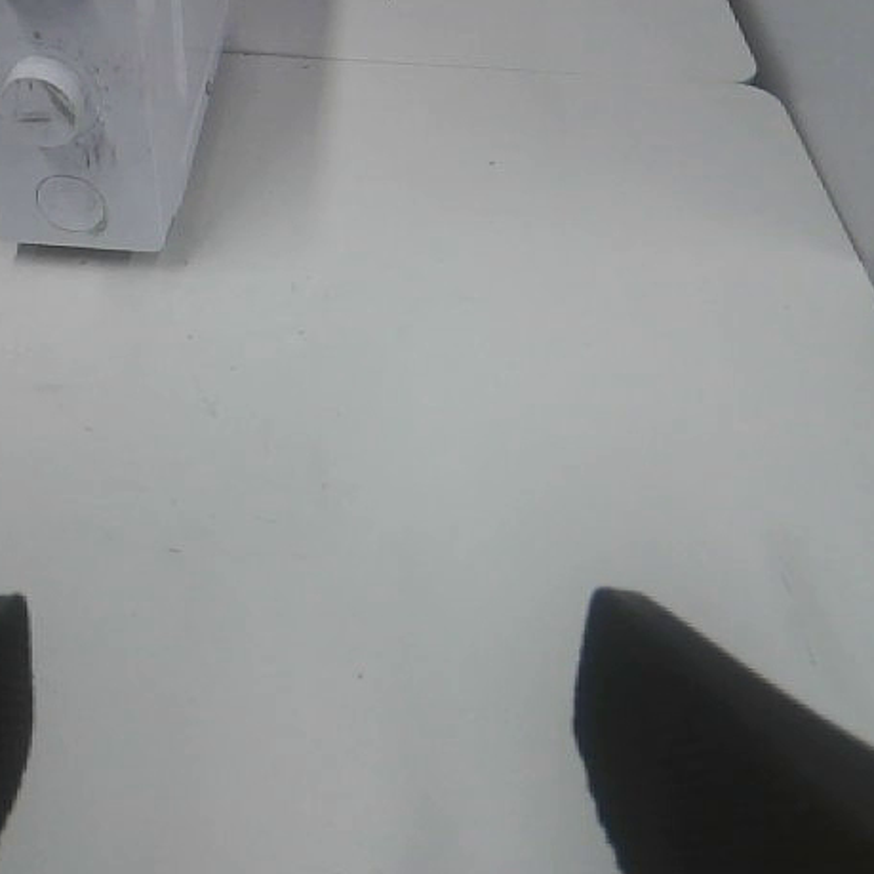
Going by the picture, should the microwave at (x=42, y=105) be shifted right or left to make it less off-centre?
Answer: Right.
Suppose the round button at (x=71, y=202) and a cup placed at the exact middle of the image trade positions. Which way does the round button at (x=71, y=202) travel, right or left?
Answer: Right.
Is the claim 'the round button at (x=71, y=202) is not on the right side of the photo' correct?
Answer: Yes.
